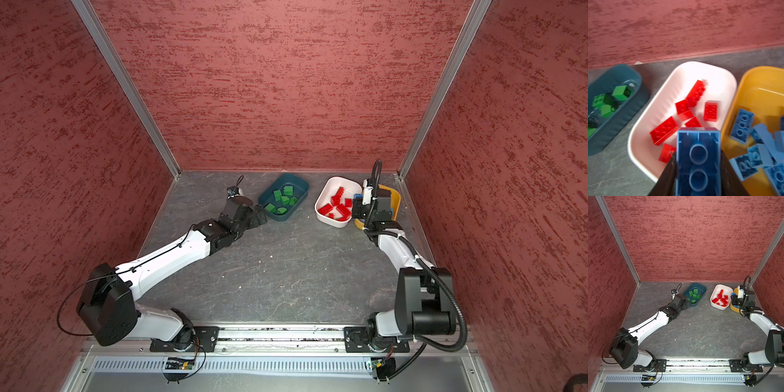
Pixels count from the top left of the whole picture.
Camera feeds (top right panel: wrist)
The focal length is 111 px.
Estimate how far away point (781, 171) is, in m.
0.185
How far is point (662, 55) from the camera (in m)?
0.445
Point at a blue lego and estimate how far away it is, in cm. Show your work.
Pixel: (698, 179)
Edge pixels: (676, 162), (720, 162)
Size in the image = 720 − 676 = 44 px
Physical size ≈ 3.0 cm
Distance = focal length × physical size ÷ size in the image = 111 × 3.0 ÷ 44 = 7.6 cm
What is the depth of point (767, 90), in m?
0.275
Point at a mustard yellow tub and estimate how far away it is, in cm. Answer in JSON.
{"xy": [778, 74], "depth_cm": 23.9}
